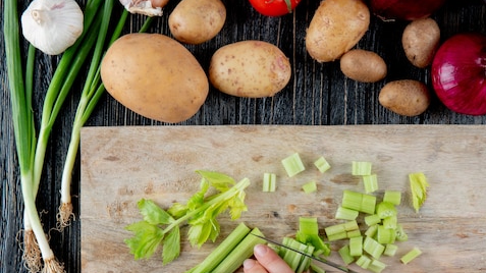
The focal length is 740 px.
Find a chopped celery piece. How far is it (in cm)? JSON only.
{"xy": [215, 257], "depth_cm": 70.6}
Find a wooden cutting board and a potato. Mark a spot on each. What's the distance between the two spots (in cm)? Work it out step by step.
Wooden cutting board: at (447, 226), depth ≈ 72.0 cm
Potato: at (155, 76), depth ≈ 66.9 cm
Difference across the image ≈ 30.4 cm
Depth difference = 72.0 - 66.9 = 5.1 cm
Total distance = sqrt(difference across the image^2 + depth difference^2) = sqrt(30.4^2 + 5.1^2) = 30.8 cm
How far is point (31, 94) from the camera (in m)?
0.739
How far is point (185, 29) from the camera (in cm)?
70.0
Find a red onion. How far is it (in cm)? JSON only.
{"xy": [471, 73], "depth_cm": 67.8}
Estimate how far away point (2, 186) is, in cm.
74.7
